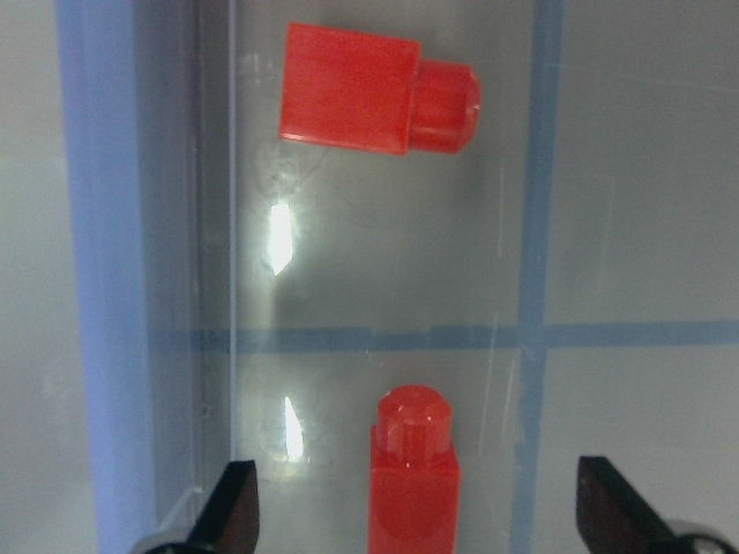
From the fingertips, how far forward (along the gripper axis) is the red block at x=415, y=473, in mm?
34 millimeters in the pointing direction.
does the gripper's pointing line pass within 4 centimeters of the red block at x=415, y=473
Yes.
